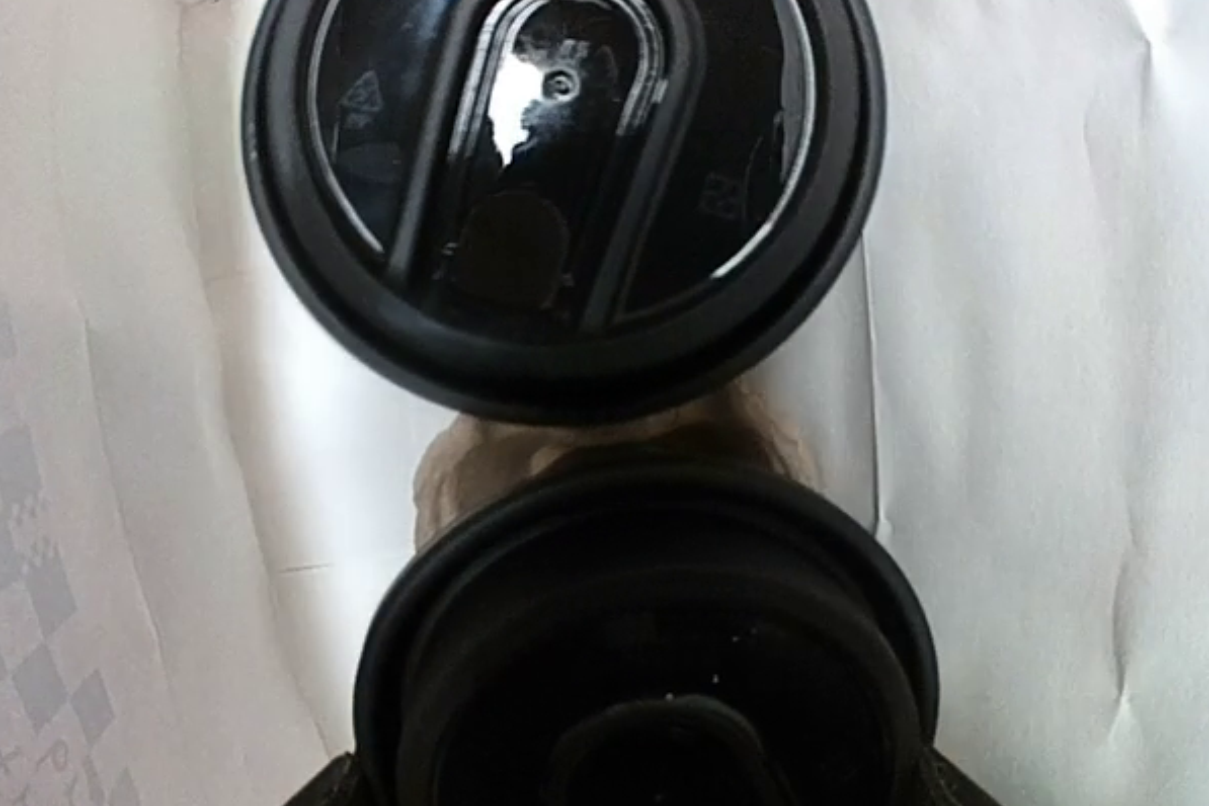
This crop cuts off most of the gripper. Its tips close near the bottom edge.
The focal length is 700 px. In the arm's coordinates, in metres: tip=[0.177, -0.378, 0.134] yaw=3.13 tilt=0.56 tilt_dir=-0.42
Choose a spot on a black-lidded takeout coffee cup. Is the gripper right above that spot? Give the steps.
Black-lidded takeout coffee cup: at (647, 687)
Where the gripper would land: (635, 794)
Error right in the picture ≈ 0.008 m
Error up in the picture ≈ 0.028 m
Picture right, in the arm's axes = (cos(yaw), sin(yaw)) = (cos(3.13), sin(3.13)) = (-1.000, 0.012)
Picture up, in the arm's axes = (-sin(yaw), cos(yaw)) = (-0.012, -1.000)
Move = error right × picture right + error up × picture up = 0.008 × (-1.000, 0.012) + 0.028 × (-0.012, -1.000) = (-0.008, -0.028) m
New position = tip + move = (0.177, -0.378) + (-0.008, -0.028) = (0.169, -0.406) m
Length of the move = √((-0.008)² + (-0.028)²) = 0.029 m
Lined up (within 0.02 m)? 0.029 ≥ 0.02, so no
